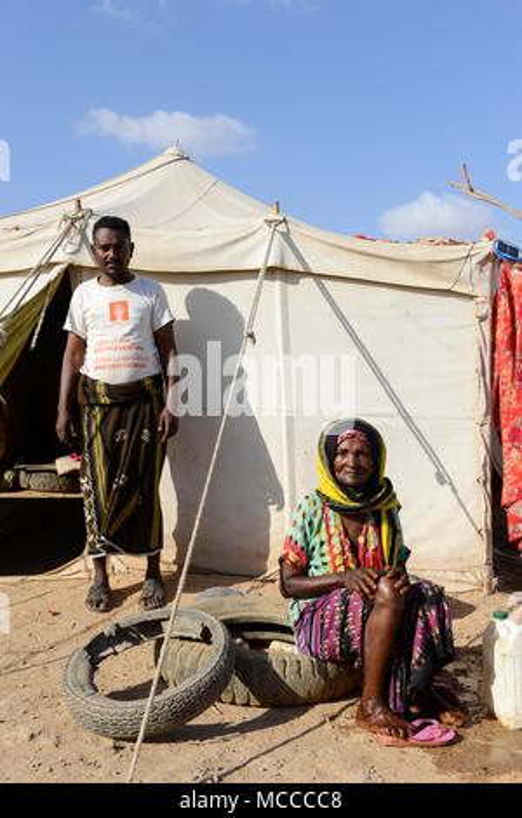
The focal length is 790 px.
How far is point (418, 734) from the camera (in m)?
2.78
